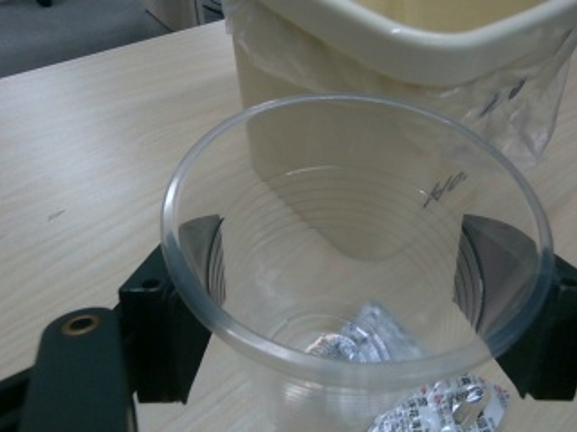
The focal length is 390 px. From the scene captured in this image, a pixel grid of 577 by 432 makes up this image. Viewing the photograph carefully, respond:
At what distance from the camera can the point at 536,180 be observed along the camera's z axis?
30.2 cm

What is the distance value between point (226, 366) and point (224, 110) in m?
0.228

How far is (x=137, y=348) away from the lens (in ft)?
0.242

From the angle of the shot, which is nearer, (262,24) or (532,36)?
(532,36)

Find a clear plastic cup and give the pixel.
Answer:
(354, 270)

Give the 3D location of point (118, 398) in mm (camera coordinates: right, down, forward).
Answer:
(-22, 24, 52)

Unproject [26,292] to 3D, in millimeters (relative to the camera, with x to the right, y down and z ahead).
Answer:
(-150, 44, 232)

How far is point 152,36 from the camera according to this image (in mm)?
1798

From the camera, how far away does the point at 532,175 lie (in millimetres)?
306

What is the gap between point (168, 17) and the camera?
1.818 m

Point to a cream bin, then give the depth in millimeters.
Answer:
[399,45], 136 millimeters

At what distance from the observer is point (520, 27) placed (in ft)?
0.478

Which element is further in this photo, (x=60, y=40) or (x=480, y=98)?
(x=60, y=40)

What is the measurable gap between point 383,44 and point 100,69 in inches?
13.69

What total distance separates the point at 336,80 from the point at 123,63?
0.315 metres

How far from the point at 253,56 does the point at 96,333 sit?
16.7 cm

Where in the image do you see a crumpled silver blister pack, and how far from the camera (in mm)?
[433, 409], 178 mm

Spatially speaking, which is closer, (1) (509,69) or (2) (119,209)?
(1) (509,69)

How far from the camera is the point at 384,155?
116mm

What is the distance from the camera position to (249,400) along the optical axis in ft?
0.639
